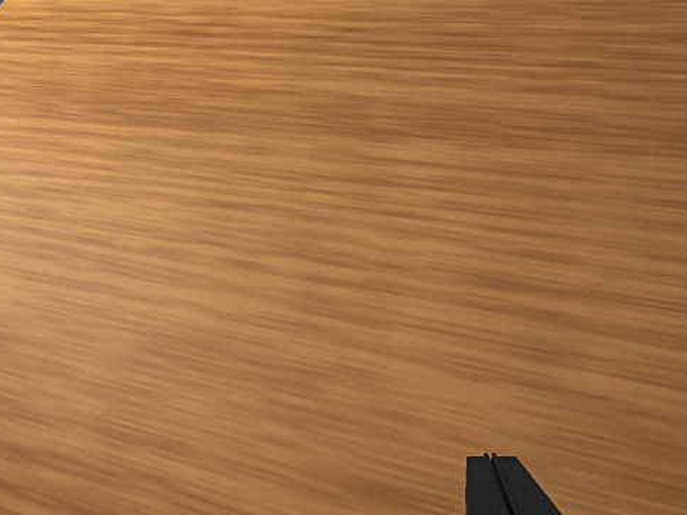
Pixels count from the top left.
<question>I want to know how far the spot at pixel [318, 481] is from the camera. [millimeters]</question>
<answer>287</answer>
<question>Quick sanity check: the spot at pixel [354, 484] more than 200 millimeters out from the camera? Write 1 for yes and 0 for no.</question>
<answer>1</answer>
<question>How much distance separates the camera from the spot at pixel [146, 491], in millimeters?</question>
<answer>307</answer>
<question>I'm trying to tell which is farther from the camera, the spot at pixel [454, 272] or the spot at pixel [504, 65].</question>
<answer>spot at pixel [504, 65]</answer>
<question>Need depth of the spot at pixel [560, 122] from the camera. [millimeters]</question>
<answer>362</answer>
<question>Kindly provide the distance between the spot at pixel [318, 481] and the spot at pixel [212, 261]. [millimeters]</question>
<answer>154</answer>
<question>What's the camera depth reading for the spot at pixel [212, 261], in millimeters?</question>
<answer>373</answer>
